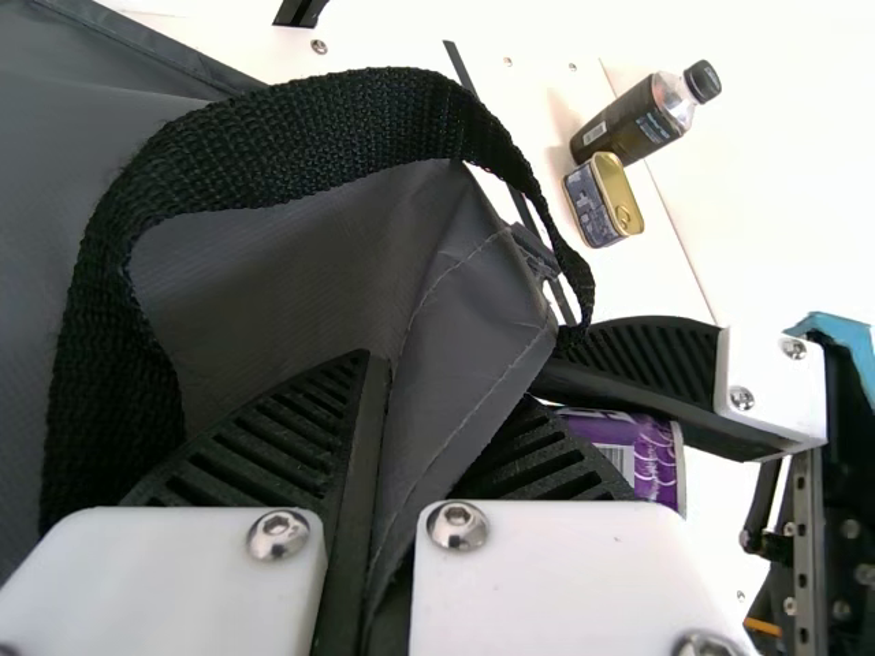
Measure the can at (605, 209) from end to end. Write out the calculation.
Actual span ~ 9.2 cm
Edges: (587, 162), (618, 241)
Apparent span = sqrt((618 - 587)**2 + (241 - 162)**2) = 85 px
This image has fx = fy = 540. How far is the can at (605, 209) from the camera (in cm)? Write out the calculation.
Distance from the camera = focal length * actual span / apparent span = 540 * 9.2 / 85 = 58.4 cm
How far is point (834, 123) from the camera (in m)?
0.583
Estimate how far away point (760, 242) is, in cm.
66.7
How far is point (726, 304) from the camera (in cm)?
71.4
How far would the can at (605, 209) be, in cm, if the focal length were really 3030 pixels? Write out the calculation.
Distance from the camera = focal length * actual span / apparent span = 3030 * 9.2 / 85 = 328.0 cm
